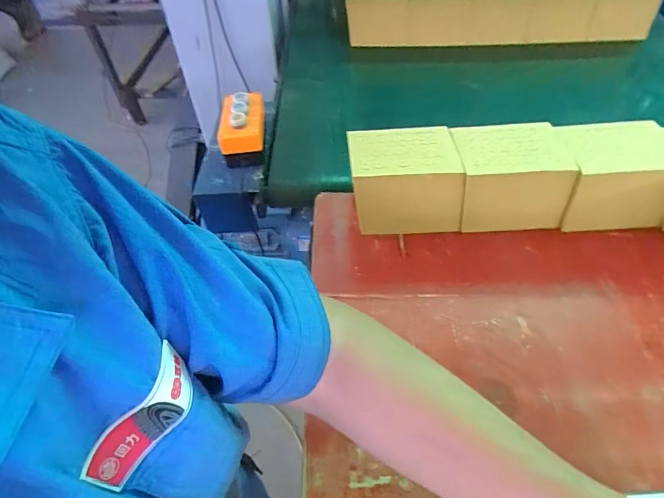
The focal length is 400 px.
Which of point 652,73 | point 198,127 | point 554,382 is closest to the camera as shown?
point 554,382

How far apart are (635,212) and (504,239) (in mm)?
200

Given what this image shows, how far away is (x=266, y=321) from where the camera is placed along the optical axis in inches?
9.55

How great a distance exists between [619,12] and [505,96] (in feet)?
1.215

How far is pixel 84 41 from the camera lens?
73.50 inches

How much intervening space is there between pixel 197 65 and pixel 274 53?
0.781ft

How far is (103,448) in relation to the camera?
185 mm

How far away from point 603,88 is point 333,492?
3.884 feet

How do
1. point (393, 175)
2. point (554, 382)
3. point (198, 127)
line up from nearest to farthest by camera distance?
point (554, 382) → point (393, 175) → point (198, 127)

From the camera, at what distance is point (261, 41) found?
42.08 inches

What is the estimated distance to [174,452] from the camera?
8.20 inches

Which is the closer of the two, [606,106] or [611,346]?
[611,346]

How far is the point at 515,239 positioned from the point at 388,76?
573 millimetres

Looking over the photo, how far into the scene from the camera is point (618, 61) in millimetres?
1013

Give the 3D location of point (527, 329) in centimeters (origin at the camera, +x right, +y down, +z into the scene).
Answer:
(26.0, 10.7, 53.3)

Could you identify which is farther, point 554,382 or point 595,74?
point 595,74

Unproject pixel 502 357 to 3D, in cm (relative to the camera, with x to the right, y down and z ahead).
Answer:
(21.4, 13.7, 50.4)

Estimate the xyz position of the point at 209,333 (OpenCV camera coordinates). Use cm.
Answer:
(-6.7, 4.6, 21.8)

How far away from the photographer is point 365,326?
29.3 cm

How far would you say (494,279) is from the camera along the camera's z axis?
0.584 m

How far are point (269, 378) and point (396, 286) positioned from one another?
368 mm

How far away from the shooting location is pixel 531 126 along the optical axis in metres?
0.630
